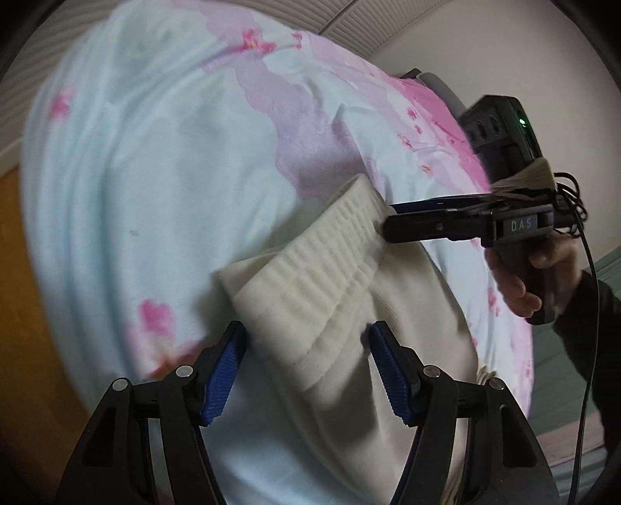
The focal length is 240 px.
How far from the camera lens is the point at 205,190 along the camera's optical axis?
119 mm

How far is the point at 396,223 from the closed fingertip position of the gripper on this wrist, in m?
0.10

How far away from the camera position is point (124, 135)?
10.2 centimetres

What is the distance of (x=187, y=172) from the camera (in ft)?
0.38

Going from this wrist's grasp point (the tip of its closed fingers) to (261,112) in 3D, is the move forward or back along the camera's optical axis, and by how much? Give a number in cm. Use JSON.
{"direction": "forward", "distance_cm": 3.8}

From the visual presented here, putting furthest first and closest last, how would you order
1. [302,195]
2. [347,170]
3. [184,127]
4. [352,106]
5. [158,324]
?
1. [352,106]
2. [347,170]
3. [302,195]
4. [184,127]
5. [158,324]

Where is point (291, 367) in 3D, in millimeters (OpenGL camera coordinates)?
(-7, -45, -98)

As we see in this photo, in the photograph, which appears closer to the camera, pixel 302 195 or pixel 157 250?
pixel 157 250

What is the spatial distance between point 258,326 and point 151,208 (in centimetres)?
7.9

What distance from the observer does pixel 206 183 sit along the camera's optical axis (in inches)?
4.74

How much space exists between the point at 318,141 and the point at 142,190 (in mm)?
174

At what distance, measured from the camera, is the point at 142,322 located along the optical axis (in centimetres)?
8.8

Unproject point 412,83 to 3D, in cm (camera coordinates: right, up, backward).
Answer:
(65.7, 113.5, -107.1)

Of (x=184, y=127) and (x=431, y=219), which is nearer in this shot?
(x=184, y=127)

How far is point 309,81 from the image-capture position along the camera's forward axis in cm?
25.8

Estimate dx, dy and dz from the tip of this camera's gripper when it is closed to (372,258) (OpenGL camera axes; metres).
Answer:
(0.043, 0.039, -0.021)

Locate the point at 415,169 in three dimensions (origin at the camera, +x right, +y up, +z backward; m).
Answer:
(0.183, 0.161, -0.355)

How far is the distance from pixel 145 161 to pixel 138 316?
84 millimetres

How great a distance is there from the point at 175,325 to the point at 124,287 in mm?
31

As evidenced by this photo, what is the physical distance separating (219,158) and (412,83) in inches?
62.65

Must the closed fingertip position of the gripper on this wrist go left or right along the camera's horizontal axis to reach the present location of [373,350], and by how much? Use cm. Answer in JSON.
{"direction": "right", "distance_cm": 3.4}

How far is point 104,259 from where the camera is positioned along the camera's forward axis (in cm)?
8.6

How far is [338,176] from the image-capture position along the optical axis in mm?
216

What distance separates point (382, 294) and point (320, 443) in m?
0.09

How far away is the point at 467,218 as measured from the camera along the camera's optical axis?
0.13 m

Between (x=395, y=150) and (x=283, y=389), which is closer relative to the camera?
(x=283, y=389)

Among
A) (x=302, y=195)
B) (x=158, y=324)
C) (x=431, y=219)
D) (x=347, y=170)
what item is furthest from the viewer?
(x=347, y=170)
